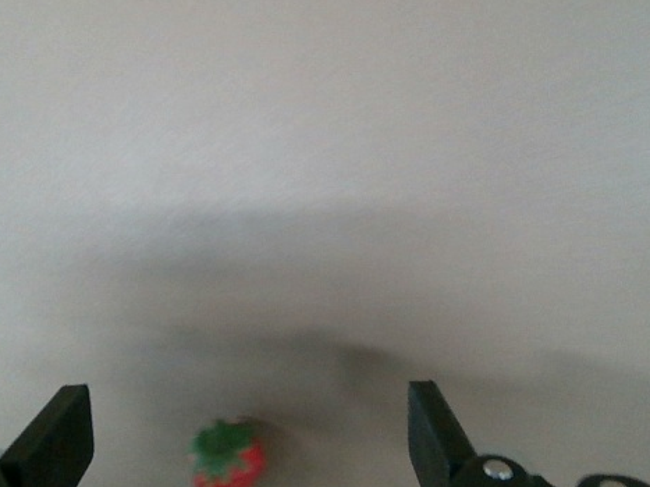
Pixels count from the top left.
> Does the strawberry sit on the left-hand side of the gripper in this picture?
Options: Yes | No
Yes
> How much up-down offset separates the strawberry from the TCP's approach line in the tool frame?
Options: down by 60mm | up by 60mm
down by 60mm
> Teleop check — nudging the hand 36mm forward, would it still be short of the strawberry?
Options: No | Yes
Yes
